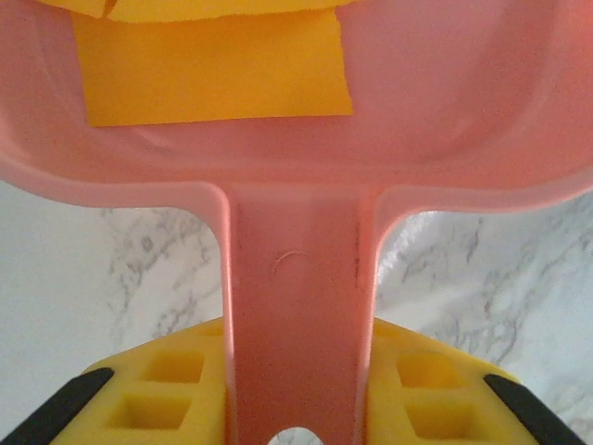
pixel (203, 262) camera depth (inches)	5
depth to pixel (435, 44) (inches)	4
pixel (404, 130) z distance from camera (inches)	4
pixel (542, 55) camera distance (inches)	3
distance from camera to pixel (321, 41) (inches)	4
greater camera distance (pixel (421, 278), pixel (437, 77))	pixel (421, 278)
